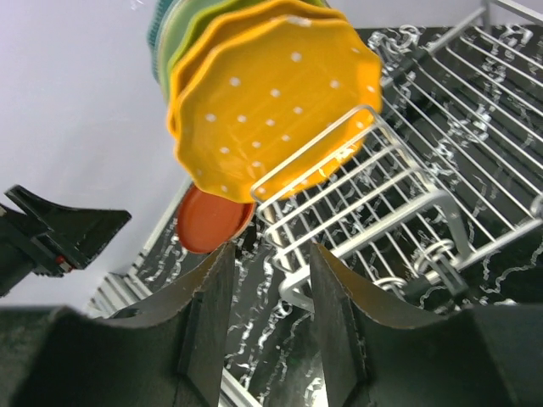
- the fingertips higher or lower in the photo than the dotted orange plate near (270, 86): lower
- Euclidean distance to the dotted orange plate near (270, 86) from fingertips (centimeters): 17.4
